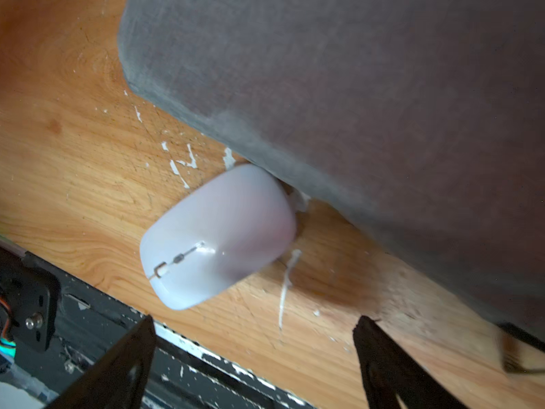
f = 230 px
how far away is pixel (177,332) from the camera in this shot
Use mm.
Pixel (177,332) is at a depth of 174 millimetres.
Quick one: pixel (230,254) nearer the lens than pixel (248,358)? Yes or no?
Yes
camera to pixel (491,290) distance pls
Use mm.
Pixel (491,290) is at a depth of 105 millimetres.
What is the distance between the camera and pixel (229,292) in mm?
The photo places pixel (229,292) at a depth of 161 millimetres.
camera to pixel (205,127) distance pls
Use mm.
Relative to the camera, pixel (205,127) sits at a depth of 115 millimetres.
